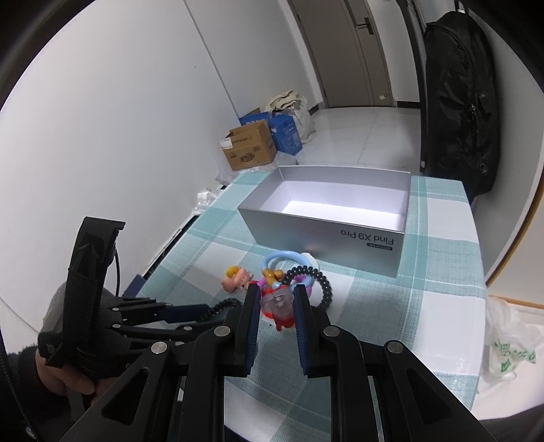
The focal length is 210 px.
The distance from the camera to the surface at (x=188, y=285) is 27 cm.
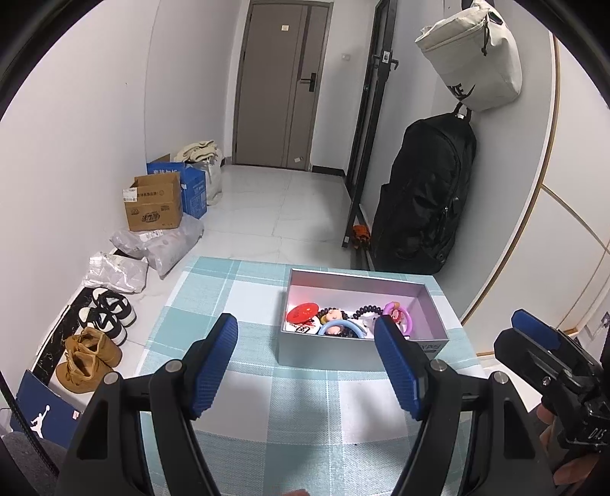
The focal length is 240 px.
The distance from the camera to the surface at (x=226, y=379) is 22 cm.
